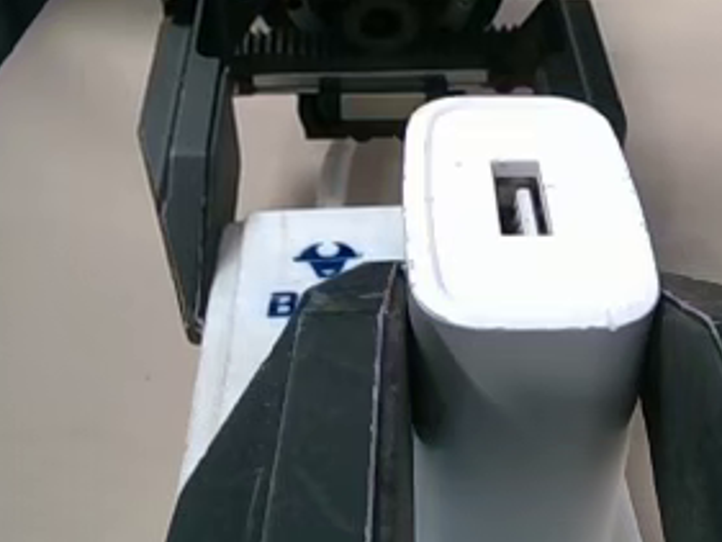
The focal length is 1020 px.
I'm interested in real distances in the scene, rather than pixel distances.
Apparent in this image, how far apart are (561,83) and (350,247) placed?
54mm

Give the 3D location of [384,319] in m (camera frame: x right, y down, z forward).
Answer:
(0.002, 0.004, 0.085)

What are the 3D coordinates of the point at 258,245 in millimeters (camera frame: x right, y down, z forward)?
(-16, -4, 161)

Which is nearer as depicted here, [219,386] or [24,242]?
[219,386]

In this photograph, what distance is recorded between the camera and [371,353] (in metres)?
0.079

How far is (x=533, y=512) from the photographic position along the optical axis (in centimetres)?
10.0

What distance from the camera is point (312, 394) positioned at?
7.4cm

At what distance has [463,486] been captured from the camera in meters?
0.098

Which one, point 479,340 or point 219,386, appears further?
point 219,386

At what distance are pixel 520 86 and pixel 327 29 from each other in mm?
41

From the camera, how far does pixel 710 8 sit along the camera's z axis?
0.294 meters

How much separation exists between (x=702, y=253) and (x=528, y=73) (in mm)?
51

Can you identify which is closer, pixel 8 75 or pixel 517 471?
pixel 517 471

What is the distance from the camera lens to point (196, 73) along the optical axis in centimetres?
18.0

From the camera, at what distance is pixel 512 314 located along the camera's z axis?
8.5 cm

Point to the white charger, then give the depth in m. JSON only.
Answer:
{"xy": [530, 271], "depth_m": 0.088}

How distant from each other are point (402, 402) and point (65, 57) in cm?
25.0

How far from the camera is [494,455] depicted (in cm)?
9.5
